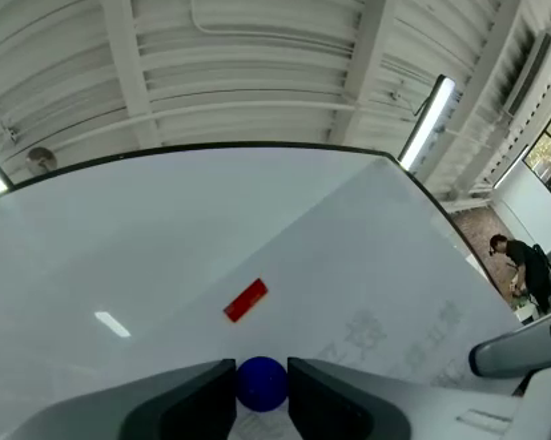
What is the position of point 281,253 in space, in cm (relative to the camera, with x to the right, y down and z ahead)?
(0.6, 3.1, 18.8)

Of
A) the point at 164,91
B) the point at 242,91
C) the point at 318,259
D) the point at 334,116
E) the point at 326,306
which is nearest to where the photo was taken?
the point at 326,306

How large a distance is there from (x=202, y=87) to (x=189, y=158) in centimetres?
125.8

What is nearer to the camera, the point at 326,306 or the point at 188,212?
the point at 326,306

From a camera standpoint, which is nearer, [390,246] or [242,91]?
[390,246]

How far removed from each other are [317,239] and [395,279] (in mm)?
94

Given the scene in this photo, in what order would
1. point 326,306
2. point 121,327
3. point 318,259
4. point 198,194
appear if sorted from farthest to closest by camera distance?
1. point 198,194
2. point 318,259
3. point 326,306
4. point 121,327

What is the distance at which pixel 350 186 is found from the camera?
0.304m

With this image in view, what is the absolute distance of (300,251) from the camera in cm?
19.4

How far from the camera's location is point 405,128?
1955mm

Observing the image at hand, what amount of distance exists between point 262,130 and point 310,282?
5.347ft

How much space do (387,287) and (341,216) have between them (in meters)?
0.102

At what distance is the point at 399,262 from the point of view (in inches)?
8.17

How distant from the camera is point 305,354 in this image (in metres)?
0.130

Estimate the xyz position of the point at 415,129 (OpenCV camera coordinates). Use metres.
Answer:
(1.192, -0.813, 1.540)

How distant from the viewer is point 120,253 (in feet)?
0.496

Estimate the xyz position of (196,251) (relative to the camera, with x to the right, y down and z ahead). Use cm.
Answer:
(-7.1, 2.7, 17.0)

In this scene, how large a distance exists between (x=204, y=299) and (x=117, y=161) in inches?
10.14

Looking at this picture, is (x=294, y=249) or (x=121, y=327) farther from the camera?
(x=294, y=249)

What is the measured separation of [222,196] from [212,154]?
9.9 cm

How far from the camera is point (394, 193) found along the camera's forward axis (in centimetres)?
33.1

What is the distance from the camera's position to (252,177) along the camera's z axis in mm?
266

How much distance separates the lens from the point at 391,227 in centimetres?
25.7
